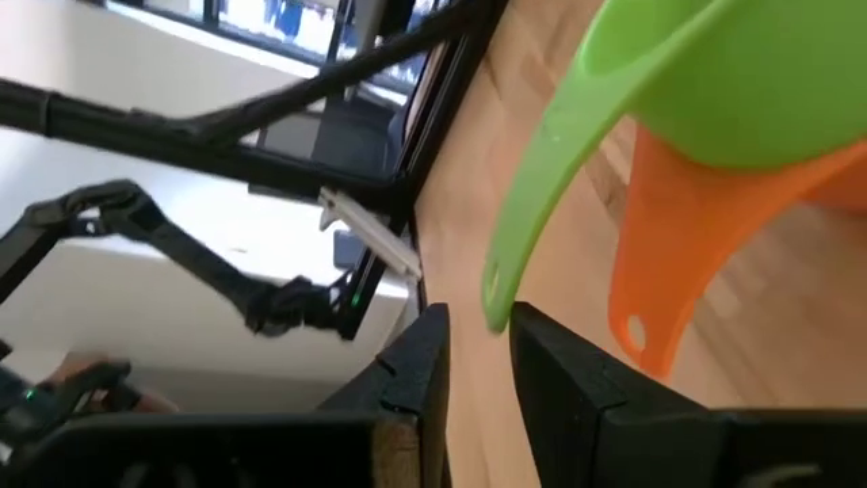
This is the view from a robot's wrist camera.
Q: Shift needed to aim at the green cup at <736, 73>, excluding any forward motion in m?
A: In its own frame, the gripper should go toward the green cup at <736, 73> by 0.044 m right and 0.057 m up.
Q: Could you estimate how far the green cup at <736, 73> is from the camera in m?
A: The z-distance from the camera to the green cup at <736, 73> is 0.081 m.
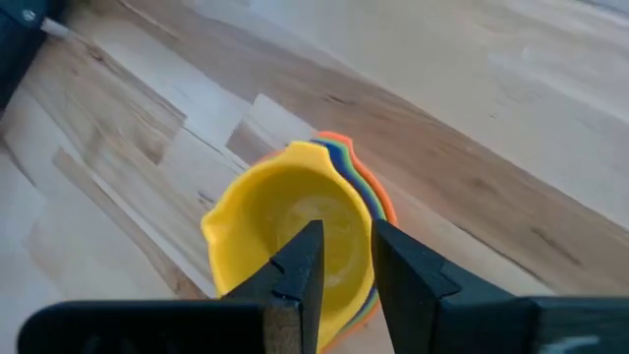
Q: Could you estimate how far the yellow plastic measuring cup at <291, 192> is from the camera in m?
A: The z-distance from the camera to the yellow plastic measuring cup at <291, 192> is 0.155 m.
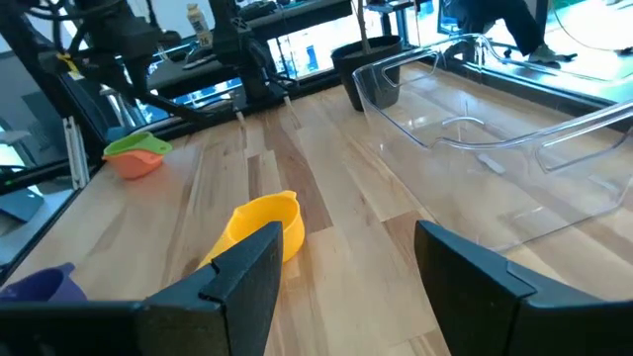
Q: Could you estimate how far the dark plant pot at <350, 59> is from the camera in m?
A: The z-distance from the camera to the dark plant pot at <350, 59> is 0.503 m.
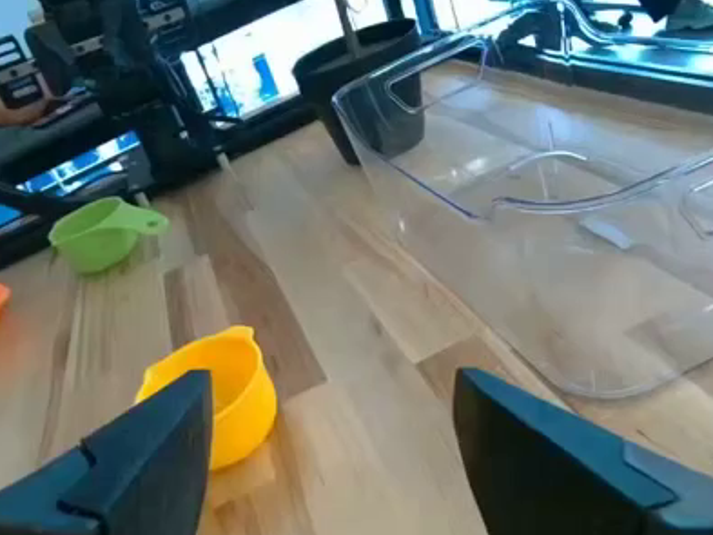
Q: Could you estimate how far the basket at <630, 225> is from the camera in m?
A: The z-distance from the camera to the basket at <630, 225> is 0.210 m.
